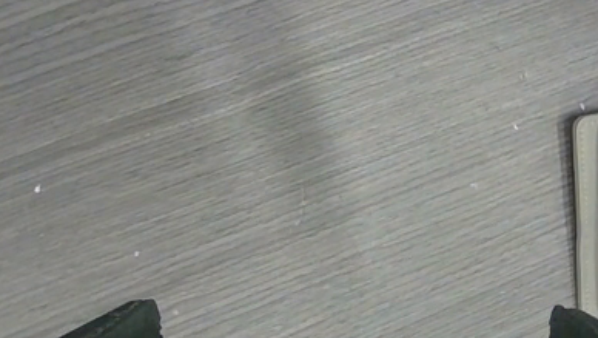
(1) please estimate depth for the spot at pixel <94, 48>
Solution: roughly 270 millimeters
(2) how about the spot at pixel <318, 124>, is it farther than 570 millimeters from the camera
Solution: no
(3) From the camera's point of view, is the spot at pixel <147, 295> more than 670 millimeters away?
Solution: no
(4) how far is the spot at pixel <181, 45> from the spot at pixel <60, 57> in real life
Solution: roughly 45 millimeters
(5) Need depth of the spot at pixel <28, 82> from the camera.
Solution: roughly 268 millimeters
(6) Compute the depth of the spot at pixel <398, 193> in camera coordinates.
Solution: roughly 295 millimeters
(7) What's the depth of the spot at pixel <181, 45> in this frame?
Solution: roughly 274 millimeters
